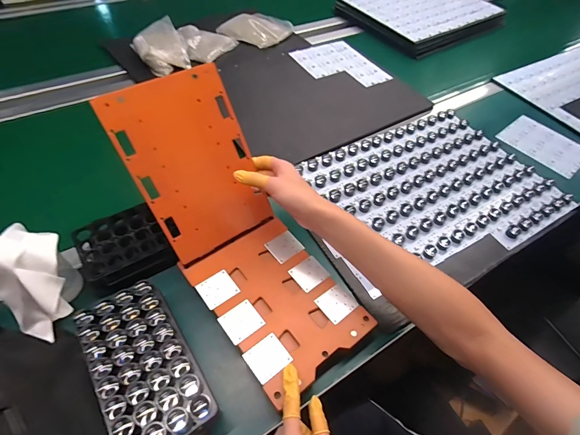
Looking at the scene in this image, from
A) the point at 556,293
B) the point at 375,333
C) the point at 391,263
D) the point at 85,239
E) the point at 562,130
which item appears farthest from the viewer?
the point at 556,293

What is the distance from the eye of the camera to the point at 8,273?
398 millimetres

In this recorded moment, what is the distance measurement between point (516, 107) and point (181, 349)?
0.952 m

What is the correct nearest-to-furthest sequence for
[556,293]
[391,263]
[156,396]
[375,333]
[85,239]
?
1. [156,396]
2. [391,263]
3. [375,333]
4. [85,239]
5. [556,293]

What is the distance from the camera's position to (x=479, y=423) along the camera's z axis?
821 millimetres

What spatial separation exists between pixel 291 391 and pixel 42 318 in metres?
0.344

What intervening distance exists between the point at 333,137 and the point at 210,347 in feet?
1.559

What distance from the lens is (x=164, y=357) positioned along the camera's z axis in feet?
1.243

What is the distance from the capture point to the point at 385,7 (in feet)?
3.536

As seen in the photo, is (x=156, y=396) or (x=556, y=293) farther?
(x=556, y=293)

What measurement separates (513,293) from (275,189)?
1269mm

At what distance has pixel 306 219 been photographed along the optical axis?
0.450 m

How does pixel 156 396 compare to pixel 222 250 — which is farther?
pixel 222 250

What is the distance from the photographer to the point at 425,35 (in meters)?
0.972

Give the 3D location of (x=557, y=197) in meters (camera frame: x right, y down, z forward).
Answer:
(0.522, -0.038, 0.624)

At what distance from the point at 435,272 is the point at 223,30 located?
0.918 m

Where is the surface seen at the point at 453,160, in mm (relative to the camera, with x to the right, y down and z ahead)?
(338, -116, 673)

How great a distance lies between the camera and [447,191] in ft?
2.049

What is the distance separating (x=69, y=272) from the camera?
484 millimetres

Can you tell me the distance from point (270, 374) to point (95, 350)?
0.660 ft

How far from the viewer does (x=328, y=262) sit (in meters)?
0.533

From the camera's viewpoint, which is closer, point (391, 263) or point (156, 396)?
point (156, 396)

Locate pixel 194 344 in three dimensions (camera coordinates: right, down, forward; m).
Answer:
(-0.131, 0.177, 0.460)
